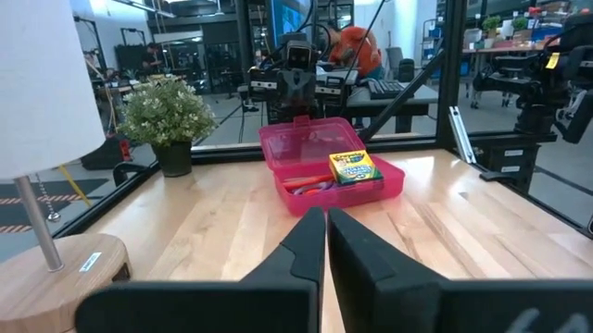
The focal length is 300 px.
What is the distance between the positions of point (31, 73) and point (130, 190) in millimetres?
436

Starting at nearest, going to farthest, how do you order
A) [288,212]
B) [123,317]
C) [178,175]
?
[123,317] < [288,212] < [178,175]

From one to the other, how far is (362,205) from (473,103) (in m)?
5.244

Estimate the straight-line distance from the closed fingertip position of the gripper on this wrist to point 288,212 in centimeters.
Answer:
39.5

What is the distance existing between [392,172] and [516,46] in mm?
4395

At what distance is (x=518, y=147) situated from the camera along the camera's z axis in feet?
2.430

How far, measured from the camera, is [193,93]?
68.1 cm

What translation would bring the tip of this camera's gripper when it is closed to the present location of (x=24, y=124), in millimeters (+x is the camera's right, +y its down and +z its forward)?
(-224, -54, 122)

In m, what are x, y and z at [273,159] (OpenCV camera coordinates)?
(-0.051, -0.020, 0.609)

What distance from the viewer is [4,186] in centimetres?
323.5

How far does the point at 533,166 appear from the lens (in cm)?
75.2

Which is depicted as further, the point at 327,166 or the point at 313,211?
the point at 327,166

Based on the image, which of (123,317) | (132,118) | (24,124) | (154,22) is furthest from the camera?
(154,22)

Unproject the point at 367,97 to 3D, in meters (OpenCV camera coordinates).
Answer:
(0.267, -0.280, 1.169)

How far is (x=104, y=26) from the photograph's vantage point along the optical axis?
13.555 ft

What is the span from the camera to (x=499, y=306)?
3.6 cm

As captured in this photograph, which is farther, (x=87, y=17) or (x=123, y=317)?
(x=87, y=17)

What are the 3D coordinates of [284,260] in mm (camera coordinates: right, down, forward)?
(-3, 21, 67)

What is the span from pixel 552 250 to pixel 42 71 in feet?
1.821

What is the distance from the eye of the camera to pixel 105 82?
3973 mm

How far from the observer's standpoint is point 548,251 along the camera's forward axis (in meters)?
0.358

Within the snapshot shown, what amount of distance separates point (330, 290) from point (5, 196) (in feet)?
13.330

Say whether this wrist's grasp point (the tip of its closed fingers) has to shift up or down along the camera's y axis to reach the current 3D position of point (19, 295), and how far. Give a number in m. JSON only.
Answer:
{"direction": "down", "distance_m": 0.107}

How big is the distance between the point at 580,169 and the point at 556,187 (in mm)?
526

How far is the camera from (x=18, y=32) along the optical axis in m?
0.219

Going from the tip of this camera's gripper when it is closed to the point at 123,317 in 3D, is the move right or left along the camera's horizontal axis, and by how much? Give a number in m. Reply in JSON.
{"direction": "left", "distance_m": 0.032}

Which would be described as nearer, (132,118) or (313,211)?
(313,211)
